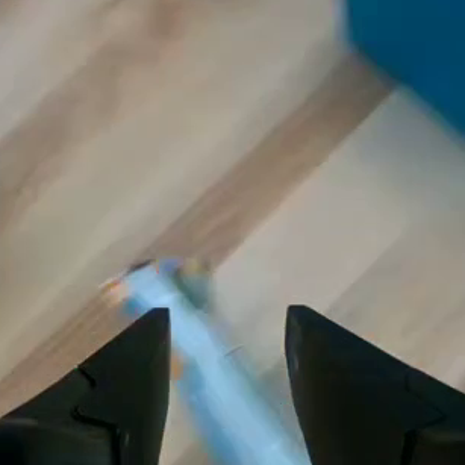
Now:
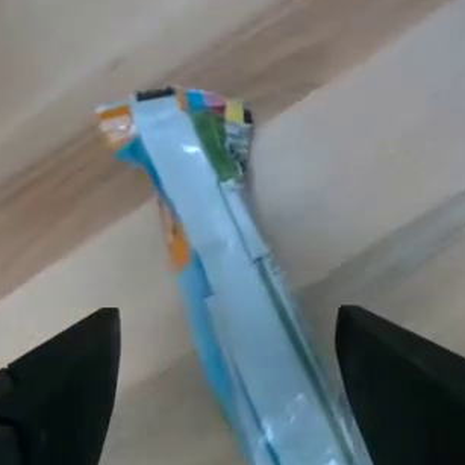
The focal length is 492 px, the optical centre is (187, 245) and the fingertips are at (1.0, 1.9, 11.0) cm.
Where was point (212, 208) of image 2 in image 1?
[194, 329]
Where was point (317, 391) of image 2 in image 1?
[284, 444]
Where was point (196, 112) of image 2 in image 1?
[168, 272]
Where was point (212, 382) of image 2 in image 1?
[215, 455]
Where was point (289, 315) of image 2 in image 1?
[258, 388]
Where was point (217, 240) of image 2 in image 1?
[200, 348]
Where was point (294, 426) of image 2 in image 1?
out of view
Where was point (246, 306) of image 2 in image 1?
[228, 389]
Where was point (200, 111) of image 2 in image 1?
[171, 270]
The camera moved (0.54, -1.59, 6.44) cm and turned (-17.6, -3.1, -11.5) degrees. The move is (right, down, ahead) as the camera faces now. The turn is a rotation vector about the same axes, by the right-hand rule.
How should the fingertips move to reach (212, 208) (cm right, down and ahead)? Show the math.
In image 1: (194, 329)
Lens distortion: small
Corrected for the turn = (194, 329) rotated by (17.6, 3.1, 11.5) degrees = (219, 180)
Disparity in y = 180 - 208 = -28 px
Pixels from centre = 180 - 245 = -65 px
Depth = (focal length * move down - pixels from centre * move ahead) / disparity = (492 * (-1.59) - (-65) * 6.44) / (-28) = (-782.28 - (-418.6)) / (-28) = -363.68 / (-28) = 13.0 cm
Right of the camera = (x - centre x) * depth / focal length = (212 - 187) * 13.0 / 492 = 0.7 cm
Down from the camera = (y - centre y) * depth / focal length = (208 - 245) * 13.0 / 492 = -1.0 cm
From the fingertips = (right, down, depth) - fingertips = (0.7, -1.0, 13.0) - (1.0, 1.9, 11.0) = (-0.3, -2.9, 2.0) cm
Would closing now pinch that exact spot? no
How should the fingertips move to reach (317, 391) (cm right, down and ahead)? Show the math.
In image 1: (284, 444)
Lens distortion: small
Corrected for the turn = (284, 444) rotated by (17.6, 3.1, 11.5) degrees = (279, 302)
Disparity in y = 302 - 391 = -89 px
Pixels from centre = 302 - 245 = 57 px
Depth = (focal length * move down - pixels from centre * move ahead) / disparity = (492 * (-1.59) - 57 * 6.44) / (-89) = (-782.28 - 367.08) / (-89) = -1149.36 / (-89) = 12.9 cm
Right of the camera = (x - centre x) * depth / focal length = (317 - 187) * 12.9 / 492 = 3.4 cm
Down from the camera = (y - centre y) * depth / focal length = (391 - 245) * 12.9 / 492 = 3.8 cm
From the fingertips = (right, down, depth) - fingertips = (3.4, 3.8, 12.9) - (1.0, 1.9, 11.0) = (2.4, 1.9, 1.9) cm
Would closing now pinch that exact spot? no
